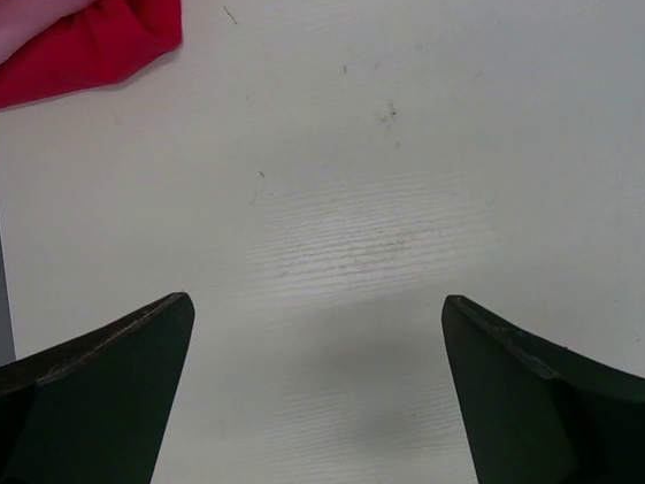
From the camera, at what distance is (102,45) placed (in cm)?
29.2

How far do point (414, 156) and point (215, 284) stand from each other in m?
0.156

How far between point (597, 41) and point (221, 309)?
11.81 inches

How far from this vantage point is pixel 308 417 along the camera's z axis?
0.931 ft

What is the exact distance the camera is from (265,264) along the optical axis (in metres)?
0.297

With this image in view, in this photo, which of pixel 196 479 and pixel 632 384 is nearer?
pixel 632 384

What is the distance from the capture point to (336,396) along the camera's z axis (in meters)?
0.283

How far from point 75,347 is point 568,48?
0.321 metres

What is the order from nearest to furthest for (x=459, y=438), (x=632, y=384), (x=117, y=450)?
(x=632, y=384), (x=117, y=450), (x=459, y=438)

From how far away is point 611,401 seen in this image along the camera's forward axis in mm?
62

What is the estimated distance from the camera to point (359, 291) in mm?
288

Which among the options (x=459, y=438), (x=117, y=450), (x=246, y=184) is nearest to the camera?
(x=117, y=450)

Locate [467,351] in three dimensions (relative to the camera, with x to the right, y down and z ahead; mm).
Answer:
(41, 31, 124)

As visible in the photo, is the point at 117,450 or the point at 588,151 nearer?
the point at 117,450

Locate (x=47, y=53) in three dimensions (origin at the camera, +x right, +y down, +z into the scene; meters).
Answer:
(-0.178, -0.122, 0.295)

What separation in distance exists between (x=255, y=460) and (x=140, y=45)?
27.9cm

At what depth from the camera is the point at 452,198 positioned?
287 millimetres

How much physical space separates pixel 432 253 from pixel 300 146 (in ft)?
0.368

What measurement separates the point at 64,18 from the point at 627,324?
39.9 centimetres

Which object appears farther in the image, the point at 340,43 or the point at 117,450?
the point at 340,43

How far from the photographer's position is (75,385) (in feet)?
0.278

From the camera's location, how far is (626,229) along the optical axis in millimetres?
271

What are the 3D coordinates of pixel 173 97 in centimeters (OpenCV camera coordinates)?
(-10.4, -10.1, 31.7)
